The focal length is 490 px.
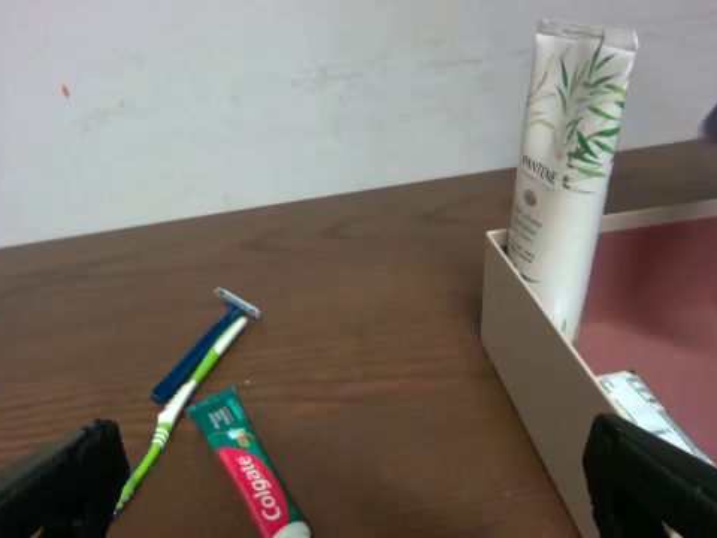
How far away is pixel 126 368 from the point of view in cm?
37.5

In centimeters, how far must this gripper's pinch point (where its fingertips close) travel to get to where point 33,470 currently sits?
5.1

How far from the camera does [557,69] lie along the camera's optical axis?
0.24 m

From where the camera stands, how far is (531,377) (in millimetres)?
279

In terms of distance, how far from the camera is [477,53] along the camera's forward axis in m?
0.56

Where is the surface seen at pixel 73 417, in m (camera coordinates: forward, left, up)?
(0.335, 0.202, -0.106)

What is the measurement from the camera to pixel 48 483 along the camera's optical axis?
0.07m

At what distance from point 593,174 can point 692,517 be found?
0.676 ft

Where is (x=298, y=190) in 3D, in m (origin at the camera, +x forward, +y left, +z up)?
(0.613, 0.077, 0.099)

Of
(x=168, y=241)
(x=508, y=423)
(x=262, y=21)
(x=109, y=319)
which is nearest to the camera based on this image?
(x=508, y=423)

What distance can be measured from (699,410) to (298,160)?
463 mm

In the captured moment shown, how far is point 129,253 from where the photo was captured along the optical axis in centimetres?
53.9

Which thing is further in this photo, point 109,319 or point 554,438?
point 109,319

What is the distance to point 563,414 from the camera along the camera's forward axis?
242 millimetres

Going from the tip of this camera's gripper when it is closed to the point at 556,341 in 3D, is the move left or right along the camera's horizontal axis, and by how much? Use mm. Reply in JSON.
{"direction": "right", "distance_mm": 101}

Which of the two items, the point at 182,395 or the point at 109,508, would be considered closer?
the point at 109,508

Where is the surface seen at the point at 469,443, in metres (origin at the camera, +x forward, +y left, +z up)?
(0.292, -0.067, -0.104)

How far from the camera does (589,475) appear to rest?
0.08 meters

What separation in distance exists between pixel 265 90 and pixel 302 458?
0.41 metres

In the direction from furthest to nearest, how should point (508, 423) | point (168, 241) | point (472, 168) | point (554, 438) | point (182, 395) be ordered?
point (472, 168) > point (168, 241) > point (182, 395) > point (508, 423) > point (554, 438)

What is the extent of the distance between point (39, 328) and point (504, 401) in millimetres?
404

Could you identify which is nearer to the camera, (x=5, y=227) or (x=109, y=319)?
(x=109, y=319)

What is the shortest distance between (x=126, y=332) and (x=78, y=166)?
25.2 centimetres

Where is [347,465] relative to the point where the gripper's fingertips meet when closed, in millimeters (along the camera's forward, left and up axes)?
(191, 3, -82)

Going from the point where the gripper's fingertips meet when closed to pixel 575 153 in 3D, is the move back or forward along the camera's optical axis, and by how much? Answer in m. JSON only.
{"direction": "forward", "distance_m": 0.142}

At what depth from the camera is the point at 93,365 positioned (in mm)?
381

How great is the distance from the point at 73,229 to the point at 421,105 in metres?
0.45
